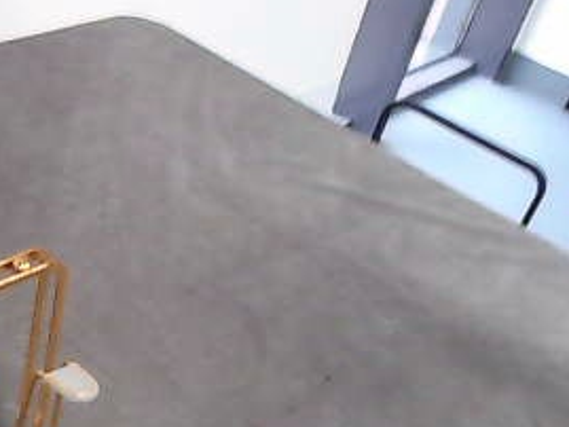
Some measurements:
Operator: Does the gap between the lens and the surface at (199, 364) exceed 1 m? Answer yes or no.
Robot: no
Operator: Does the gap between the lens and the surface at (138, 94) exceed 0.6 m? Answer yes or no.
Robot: yes
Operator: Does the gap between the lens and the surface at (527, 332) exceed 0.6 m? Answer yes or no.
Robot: yes
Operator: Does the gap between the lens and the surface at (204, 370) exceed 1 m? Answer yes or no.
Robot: no
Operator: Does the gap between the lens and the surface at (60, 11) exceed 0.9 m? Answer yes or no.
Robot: yes
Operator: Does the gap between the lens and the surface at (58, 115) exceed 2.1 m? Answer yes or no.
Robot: no
